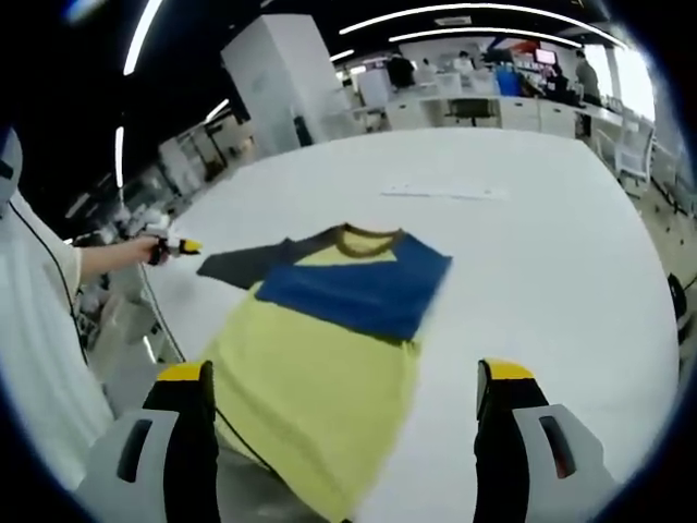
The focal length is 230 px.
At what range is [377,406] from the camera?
0.718ft

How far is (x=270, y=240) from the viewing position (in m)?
0.57

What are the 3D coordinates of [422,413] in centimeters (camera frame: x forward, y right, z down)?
(19.8, 8.3, 16.1)

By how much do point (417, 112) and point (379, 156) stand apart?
1689 mm

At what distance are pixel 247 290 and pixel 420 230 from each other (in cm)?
36.7

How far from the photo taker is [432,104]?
81.53 inches

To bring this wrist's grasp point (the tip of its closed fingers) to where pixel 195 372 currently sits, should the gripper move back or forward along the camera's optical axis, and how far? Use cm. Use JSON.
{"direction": "back", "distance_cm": 4.6}

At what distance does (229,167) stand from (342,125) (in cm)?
413.8

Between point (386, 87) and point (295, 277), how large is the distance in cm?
244.9

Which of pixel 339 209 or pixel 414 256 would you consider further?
pixel 339 209

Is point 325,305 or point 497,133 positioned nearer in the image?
point 325,305

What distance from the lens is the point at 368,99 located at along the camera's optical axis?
205.4 cm

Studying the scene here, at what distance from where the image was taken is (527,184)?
393 mm

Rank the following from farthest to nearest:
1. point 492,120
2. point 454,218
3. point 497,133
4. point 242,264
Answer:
point 492,120 > point 497,133 > point 242,264 > point 454,218

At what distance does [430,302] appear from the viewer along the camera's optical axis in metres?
0.29

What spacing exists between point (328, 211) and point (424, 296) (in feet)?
1.18

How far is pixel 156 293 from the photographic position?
640 millimetres

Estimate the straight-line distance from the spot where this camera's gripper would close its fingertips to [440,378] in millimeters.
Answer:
153

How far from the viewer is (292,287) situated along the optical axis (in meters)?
0.40

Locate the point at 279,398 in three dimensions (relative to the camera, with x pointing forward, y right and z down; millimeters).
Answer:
(259, -86, 180)

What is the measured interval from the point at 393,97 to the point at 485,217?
8.106 feet

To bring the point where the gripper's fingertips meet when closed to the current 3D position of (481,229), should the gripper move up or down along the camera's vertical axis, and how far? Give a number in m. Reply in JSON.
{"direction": "up", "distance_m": 0.113}

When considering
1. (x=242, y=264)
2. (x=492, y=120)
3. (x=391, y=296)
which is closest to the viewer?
(x=391, y=296)

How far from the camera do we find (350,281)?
371 millimetres

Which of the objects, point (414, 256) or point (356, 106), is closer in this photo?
point (414, 256)

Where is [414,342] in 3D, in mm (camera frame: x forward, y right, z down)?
(258, 84, 97)

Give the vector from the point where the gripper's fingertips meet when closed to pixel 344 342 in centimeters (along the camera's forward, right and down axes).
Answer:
(16.8, -1.1, 5.2)
